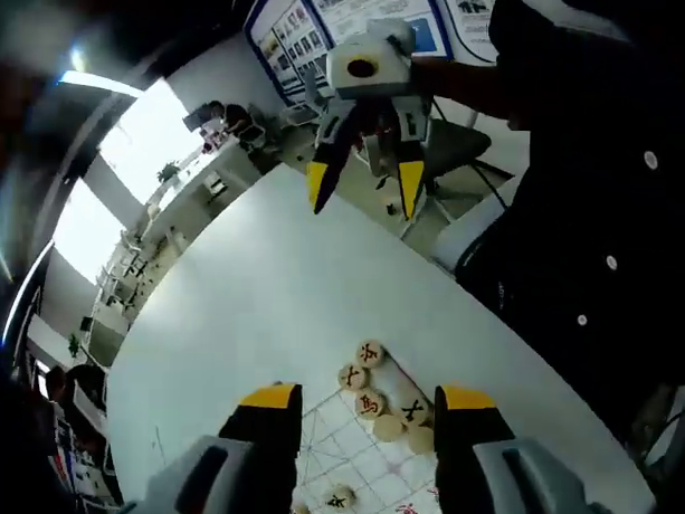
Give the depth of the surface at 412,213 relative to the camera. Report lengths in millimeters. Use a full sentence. From the viewpoint of this photo, the surface at 412,213 is 181 mm away.
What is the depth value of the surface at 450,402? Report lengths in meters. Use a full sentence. From the lens, the surface at 450,402 is about 0.076 m away.
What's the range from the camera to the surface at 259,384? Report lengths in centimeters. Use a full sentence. The surface at 259,384 has a depth from the camera of 23.8 cm.
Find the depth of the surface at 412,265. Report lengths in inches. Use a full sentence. The distance from the camera to the surface at 412,265 is 10.0 in.
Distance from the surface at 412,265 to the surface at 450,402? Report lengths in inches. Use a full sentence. The Euclidean distance from the surface at 450,402 to the surface at 412,265 measures 7.4 in.
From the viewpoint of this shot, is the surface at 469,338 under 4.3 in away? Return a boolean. False
